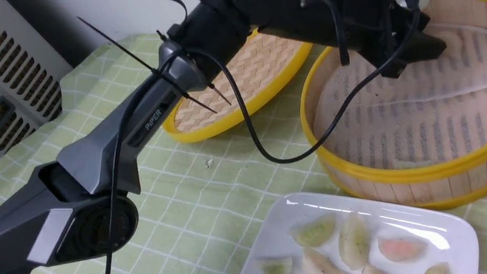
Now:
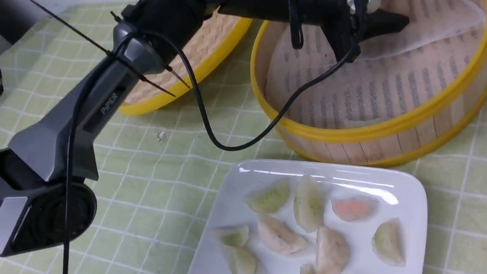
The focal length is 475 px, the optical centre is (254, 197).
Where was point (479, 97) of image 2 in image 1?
out of view
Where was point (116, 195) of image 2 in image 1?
[162, 217]
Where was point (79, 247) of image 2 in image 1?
[124, 267]
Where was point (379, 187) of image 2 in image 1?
[428, 229]
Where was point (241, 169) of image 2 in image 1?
[287, 202]
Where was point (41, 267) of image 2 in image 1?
out of view
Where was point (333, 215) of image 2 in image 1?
[379, 254]
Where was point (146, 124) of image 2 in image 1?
[196, 151]
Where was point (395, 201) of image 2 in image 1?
[446, 245]
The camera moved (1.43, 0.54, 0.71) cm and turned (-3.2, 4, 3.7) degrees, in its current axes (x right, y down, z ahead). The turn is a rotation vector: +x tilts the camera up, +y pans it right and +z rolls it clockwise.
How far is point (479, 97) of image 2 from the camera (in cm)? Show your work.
Same point in image 1: out of view, so can't triangulate
Depth by eye ≈ 48.8 cm
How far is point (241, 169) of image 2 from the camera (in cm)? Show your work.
Same point in image 1: (287, 202)
Lens distortion: small
Without the rotation = (287, 202) rotated by (3.2, -4, -3.7) degrees = (253, 174)
Parallax in x = 253 - 241 = 12 px
Pixels from centre = 253 - 254 = -1 px
Depth = (focal length * move right - pixels from centre * move ahead) / parallax = (475 * 1.43 - (-1) * 0.71) / 12 = (679.25 - (-0.71)) / 12 = 679.96 / 12 = 56.7 cm
